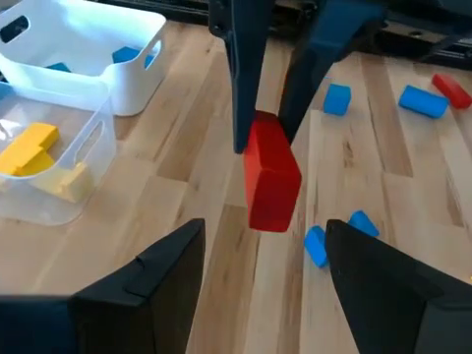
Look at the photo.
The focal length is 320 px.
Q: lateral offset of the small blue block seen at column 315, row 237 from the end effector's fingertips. Right 5.7 centimetres
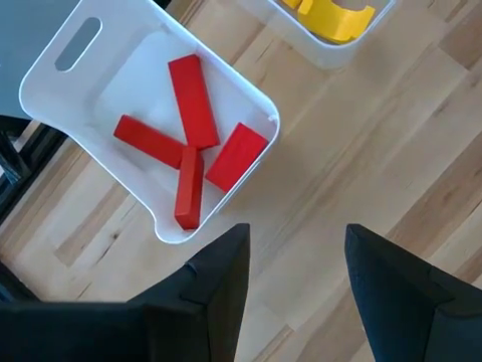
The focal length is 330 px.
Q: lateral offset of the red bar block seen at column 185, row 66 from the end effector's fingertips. Left 9.7 centimetres
